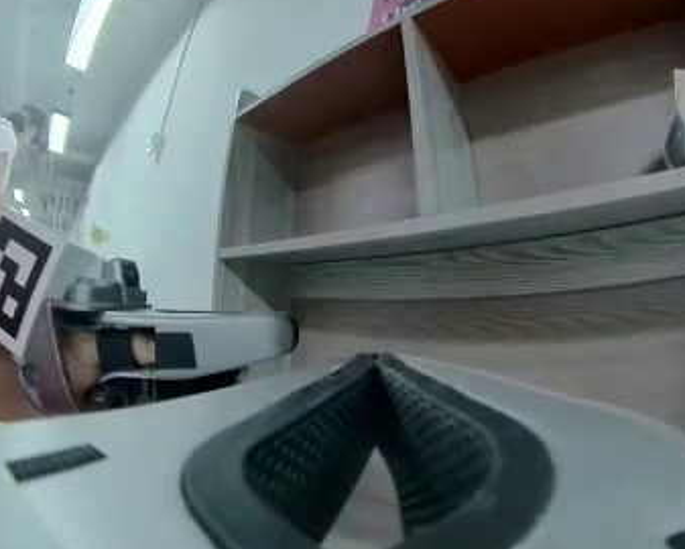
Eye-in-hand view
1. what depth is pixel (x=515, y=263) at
27.6 cm.
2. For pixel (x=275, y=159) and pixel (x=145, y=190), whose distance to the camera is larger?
Pixel (x=145, y=190).
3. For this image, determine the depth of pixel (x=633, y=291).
21.7 cm.
